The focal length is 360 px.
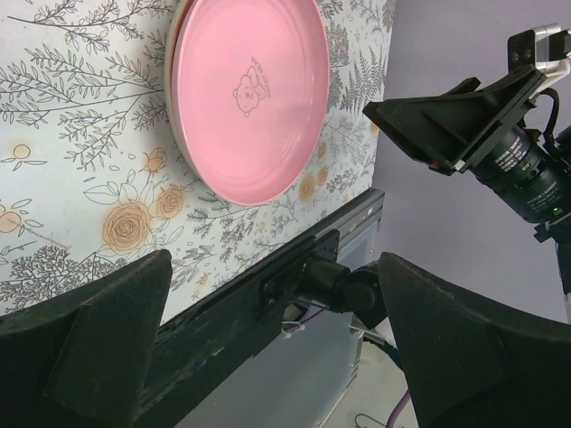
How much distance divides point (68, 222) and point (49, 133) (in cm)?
5.8

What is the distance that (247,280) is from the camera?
42.2 centimetres

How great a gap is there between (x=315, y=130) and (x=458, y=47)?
33.7 centimetres

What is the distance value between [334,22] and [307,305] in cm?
39.7

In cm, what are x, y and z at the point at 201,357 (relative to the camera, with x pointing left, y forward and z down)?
(9.2, 38.6, 15.8)

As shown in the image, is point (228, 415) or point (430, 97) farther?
point (228, 415)

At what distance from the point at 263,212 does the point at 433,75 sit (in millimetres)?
400

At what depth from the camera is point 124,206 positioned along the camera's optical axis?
0.259 metres

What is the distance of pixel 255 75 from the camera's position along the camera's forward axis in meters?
0.323

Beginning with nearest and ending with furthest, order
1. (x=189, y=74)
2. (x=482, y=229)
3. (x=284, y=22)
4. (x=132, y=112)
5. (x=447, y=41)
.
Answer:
(x=132, y=112), (x=189, y=74), (x=284, y=22), (x=447, y=41), (x=482, y=229)

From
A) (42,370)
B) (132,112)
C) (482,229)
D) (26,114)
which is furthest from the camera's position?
(482,229)

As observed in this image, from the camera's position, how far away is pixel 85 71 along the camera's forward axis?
0.213 m

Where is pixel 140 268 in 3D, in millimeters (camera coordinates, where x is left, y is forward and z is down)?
(49, 117, 18)

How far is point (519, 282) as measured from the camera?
0.631 meters

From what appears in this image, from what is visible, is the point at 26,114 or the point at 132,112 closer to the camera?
the point at 26,114

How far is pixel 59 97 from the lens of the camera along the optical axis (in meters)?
0.205

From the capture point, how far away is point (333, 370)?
0.797 meters

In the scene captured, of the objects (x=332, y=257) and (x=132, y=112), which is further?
(x=332, y=257)

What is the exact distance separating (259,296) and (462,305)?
37.6cm

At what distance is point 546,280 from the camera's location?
1.981 ft

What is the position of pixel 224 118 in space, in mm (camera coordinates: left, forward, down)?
(53, 306, -82)

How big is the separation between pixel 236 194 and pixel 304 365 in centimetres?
44.6

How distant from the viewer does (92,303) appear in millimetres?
87
